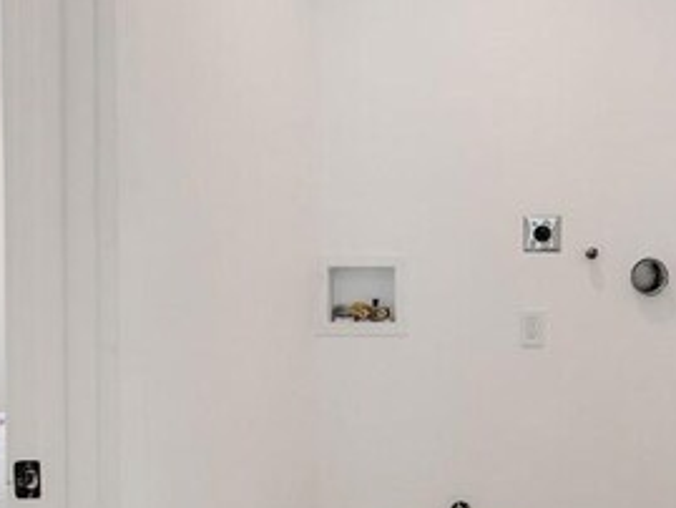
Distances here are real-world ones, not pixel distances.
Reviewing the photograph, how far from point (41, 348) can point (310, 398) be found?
1251 millimetres

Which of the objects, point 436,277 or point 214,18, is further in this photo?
point 436,277

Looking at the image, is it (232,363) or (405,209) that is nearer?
(232,363)

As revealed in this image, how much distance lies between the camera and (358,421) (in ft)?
7.93

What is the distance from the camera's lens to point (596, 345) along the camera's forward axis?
2240 mm

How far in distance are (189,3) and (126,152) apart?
47 cm

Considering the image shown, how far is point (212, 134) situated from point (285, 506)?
41.8 inches

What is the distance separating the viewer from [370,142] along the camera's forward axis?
2463 millimetres

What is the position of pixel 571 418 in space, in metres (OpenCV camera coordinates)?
(0.76, 0.54, 2.25)

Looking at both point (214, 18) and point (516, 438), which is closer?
point (214, 18)

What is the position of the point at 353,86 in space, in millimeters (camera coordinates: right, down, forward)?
(70, -542, 2482)

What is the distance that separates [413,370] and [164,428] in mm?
1147

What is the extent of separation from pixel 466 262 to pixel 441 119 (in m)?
0.48

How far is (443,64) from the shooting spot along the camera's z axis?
2.42 meters

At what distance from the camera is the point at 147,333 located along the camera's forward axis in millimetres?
1322

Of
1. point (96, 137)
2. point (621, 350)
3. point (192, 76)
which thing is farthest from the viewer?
point (621, 350)

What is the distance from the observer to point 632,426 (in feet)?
7.19

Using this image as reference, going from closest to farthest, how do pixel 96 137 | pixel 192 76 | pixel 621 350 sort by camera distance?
1. pixel 96 137
2. pixel 192 76
3. pixel 621 350

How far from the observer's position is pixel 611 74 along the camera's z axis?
2285 mm

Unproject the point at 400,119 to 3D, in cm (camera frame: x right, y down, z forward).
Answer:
(22, -44, 244)

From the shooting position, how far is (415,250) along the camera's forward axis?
7.90 feet

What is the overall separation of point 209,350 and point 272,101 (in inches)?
30.0

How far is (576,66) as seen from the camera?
7.60ft
